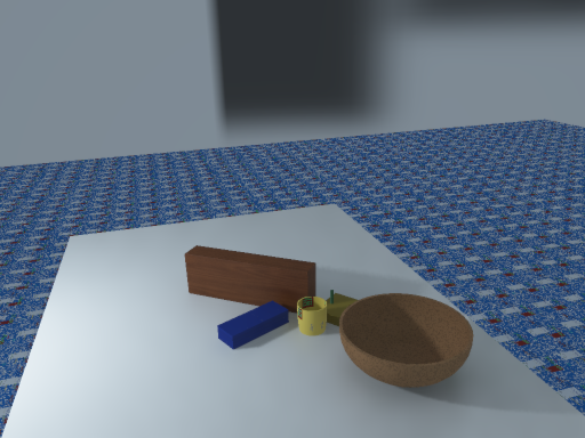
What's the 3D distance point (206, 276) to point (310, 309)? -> About 18.8 cm
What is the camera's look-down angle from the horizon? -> About 21°
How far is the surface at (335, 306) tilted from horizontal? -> About 3°
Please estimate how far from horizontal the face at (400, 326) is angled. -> About 46°
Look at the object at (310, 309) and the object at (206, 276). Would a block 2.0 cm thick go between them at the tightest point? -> No
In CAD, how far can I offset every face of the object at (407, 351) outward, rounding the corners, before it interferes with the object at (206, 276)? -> About 8.9 cm
